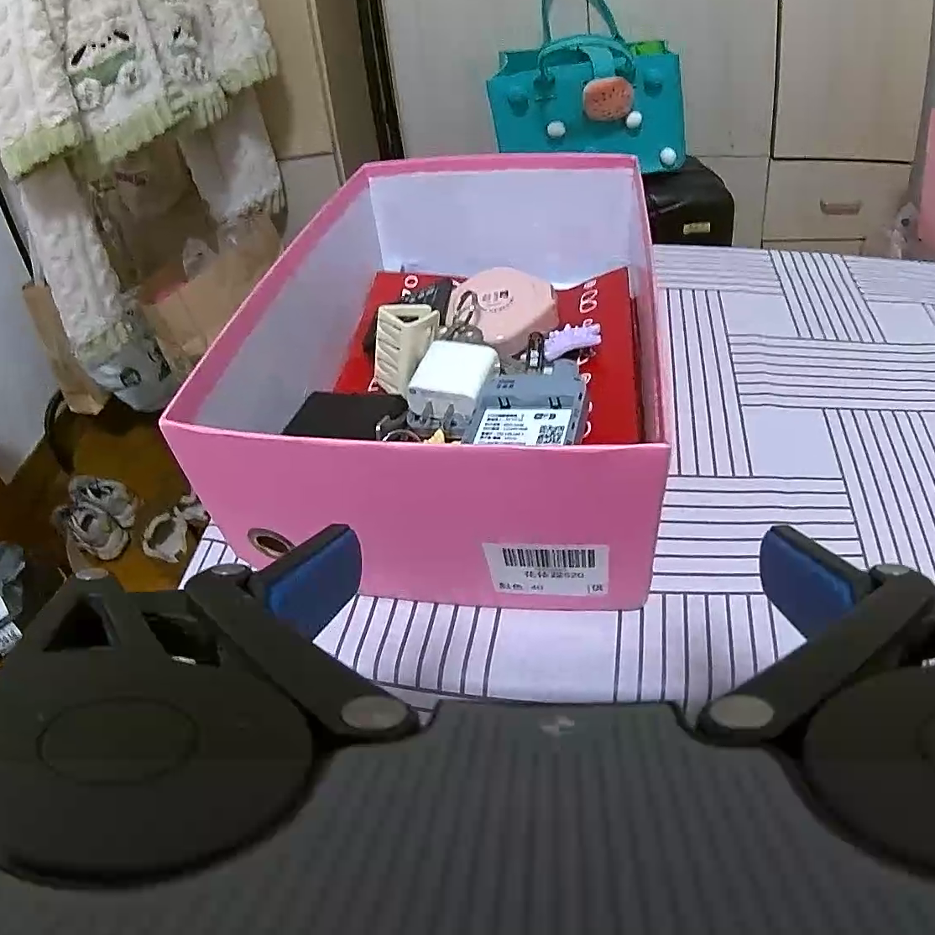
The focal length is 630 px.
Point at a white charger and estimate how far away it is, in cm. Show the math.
Pixel: (453, 375)
Edges: (433, 416), (470, 343)
Apparent size = √((470 - 433)² + (416 - 343)²) = 82 px
Physical size ≈ 4.7 cm
Distance = focal length × physical size / apparent size = 630 × 4.7 / 82 = 36.1 cm
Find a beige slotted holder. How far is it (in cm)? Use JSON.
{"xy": [403, 337], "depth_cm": 35.4}
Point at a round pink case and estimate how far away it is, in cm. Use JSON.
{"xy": [508, 308], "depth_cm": 40.0}
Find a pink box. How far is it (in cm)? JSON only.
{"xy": [420, 514], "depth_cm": 23.3}
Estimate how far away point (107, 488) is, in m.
1.115
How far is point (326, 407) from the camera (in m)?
0.351
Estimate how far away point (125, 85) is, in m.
0.693
